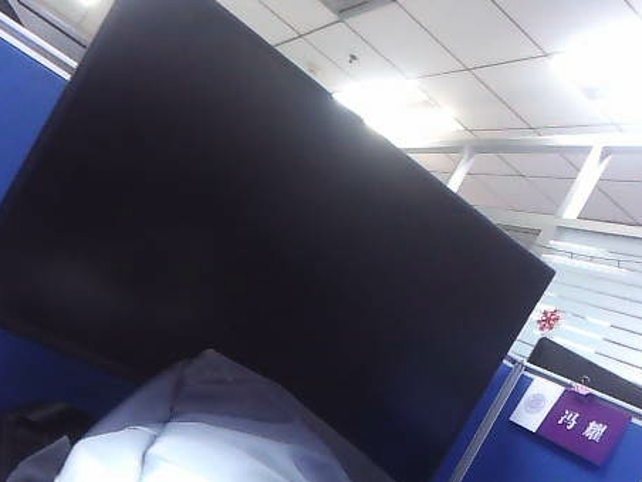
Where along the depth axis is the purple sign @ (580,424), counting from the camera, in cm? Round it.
Around 97cm
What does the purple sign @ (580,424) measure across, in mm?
Around 107mm
